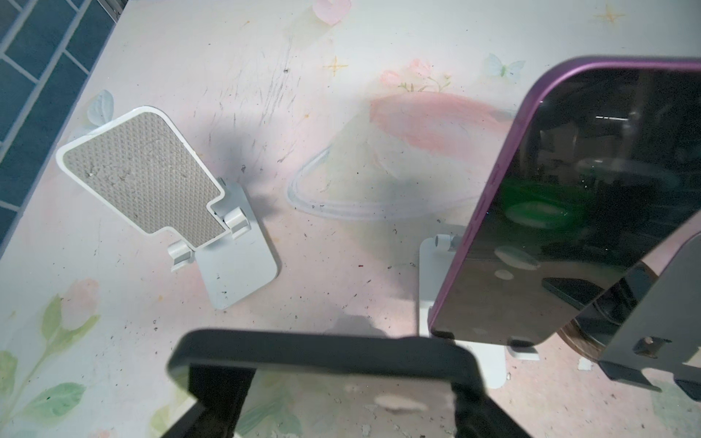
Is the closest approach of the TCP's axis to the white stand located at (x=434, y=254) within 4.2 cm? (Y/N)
N.

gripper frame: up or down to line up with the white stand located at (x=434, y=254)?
For pointing at the white stand located at (x=434, y=254), the required vertical shift in the gripper frame is down.

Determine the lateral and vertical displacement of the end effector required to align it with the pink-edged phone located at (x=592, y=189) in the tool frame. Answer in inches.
The gripper should go 3.3 in to the right and 2.5 in up.

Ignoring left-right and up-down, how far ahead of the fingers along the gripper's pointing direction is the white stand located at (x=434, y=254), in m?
That'd be 0.128 m.

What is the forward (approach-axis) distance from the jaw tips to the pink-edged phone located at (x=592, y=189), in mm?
Something like 18 mm.

